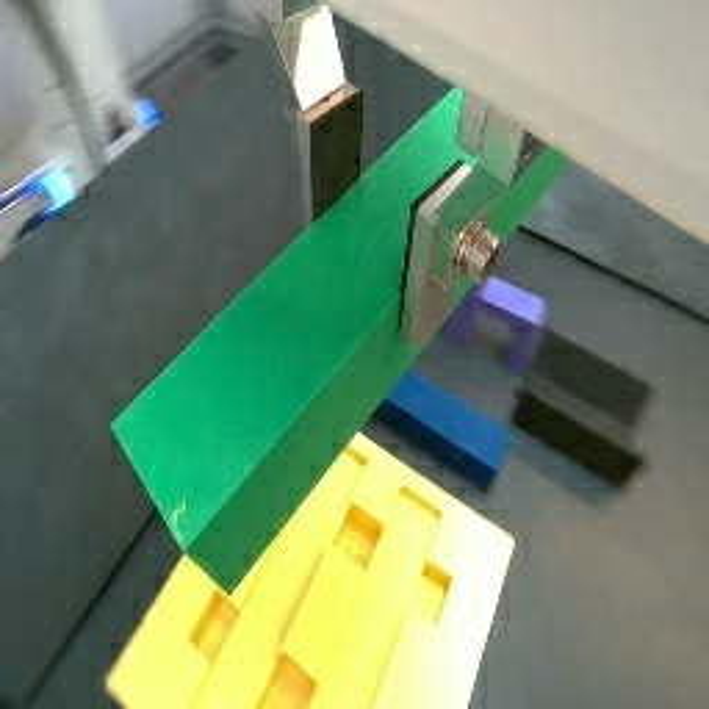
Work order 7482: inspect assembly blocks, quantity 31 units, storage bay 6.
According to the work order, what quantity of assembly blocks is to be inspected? 31 units
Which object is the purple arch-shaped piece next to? The purple piece is next to a black block.
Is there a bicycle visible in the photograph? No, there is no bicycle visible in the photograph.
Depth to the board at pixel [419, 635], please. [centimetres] Close to 32.5 centimetres.
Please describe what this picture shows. The picture shows a gripper holding a green rectangular block above a dark surface, on which there are a yellow piece with recesses and blue, purple and black pieces.
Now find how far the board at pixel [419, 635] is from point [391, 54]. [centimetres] I get 60.1 centimetres.
